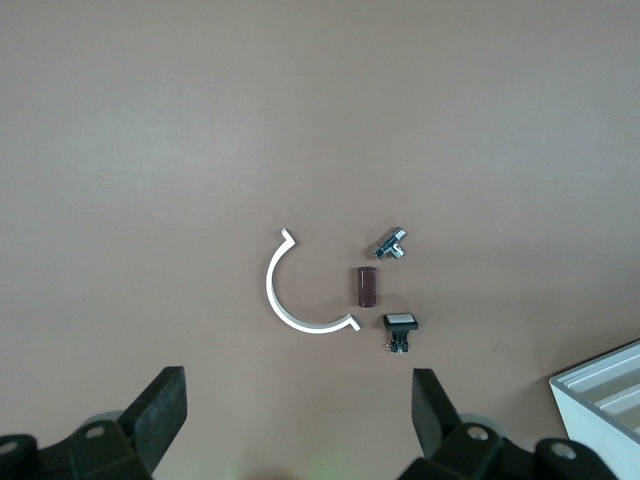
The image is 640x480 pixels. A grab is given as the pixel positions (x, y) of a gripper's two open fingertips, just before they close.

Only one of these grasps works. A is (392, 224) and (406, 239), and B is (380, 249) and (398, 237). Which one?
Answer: A

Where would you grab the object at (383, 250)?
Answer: [[380, 234], [403, 258]]

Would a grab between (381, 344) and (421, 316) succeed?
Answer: Yes

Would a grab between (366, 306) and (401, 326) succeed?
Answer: No

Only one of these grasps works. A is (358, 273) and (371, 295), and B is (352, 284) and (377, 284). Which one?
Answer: B

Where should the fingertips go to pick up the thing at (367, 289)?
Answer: [[351, 286], [378, 285]]

